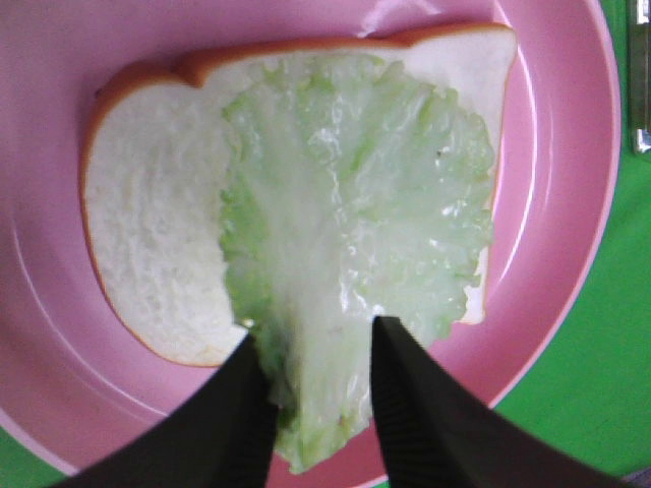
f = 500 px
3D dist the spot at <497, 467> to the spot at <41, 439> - 129 millimeters.
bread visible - Yes.
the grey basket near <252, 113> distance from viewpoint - Not in the image.
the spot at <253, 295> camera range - 104 millimeters.
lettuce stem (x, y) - <315, 376>
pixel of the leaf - <355, 203>
